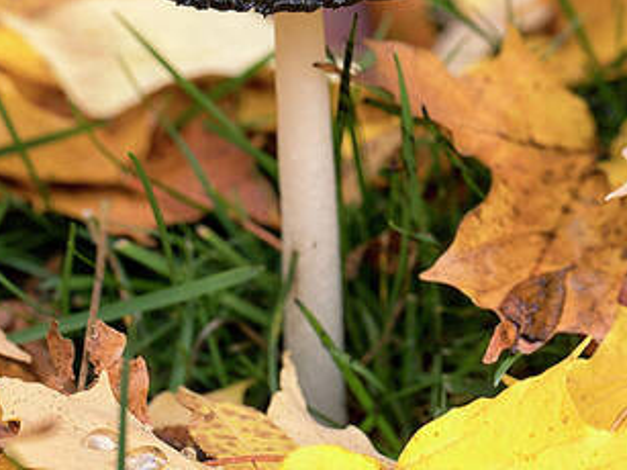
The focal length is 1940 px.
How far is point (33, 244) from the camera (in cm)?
44.1
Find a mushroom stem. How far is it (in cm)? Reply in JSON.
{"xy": [307, 203], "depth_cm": 39.4}
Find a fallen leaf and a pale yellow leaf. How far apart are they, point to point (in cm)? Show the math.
Fallen leaf: at (527, 197), depth ≈ 41.0 cm
Pale yellow leaf: at (125, 60), depth ≈ 47.0 cm
Difference in the image plane ≈ 10.2 cm
Depth difference = 47.0 - 41.0 = 6.0 cm
Straight-line distance = sqrt(difference in the image plane^2 + depth difference^2) = sqrt(10.2^2 + 6.0^2) = 11.8 cm
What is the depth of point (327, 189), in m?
0.395
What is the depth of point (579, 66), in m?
0.469
